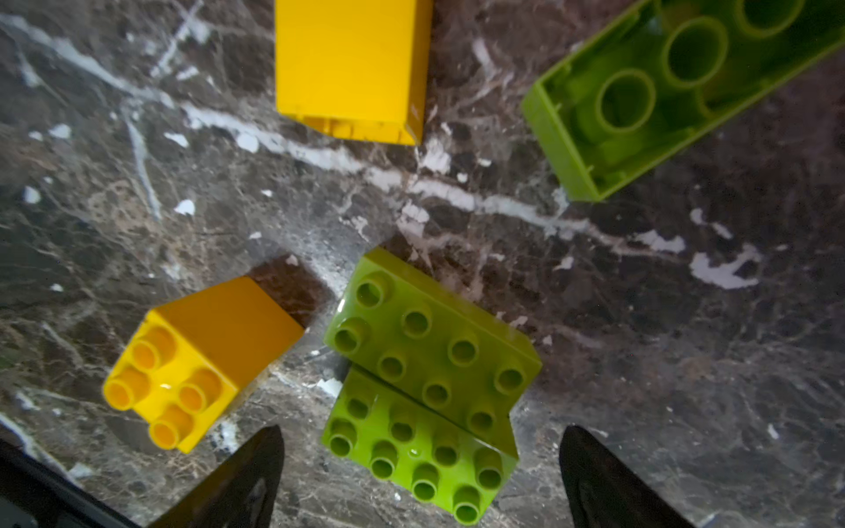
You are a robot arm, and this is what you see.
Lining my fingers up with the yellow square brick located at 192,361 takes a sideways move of 63 mm left.
